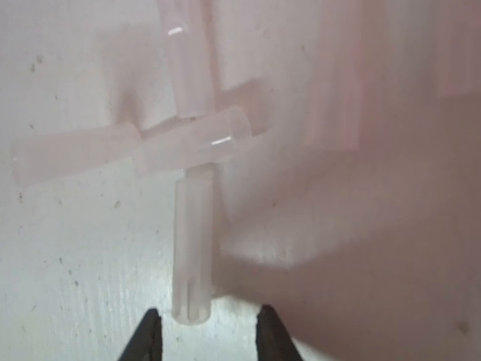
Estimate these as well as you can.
is it lined up with the translucent whitish protective cap near (65, 154) within 5 cm or not
1) No 2) Yes
1) No
Going 3 cm along the direction the fingers point: short of the translucent whitish protective cap near (65, 154) still?
1) Yes 2) No
1) Yes
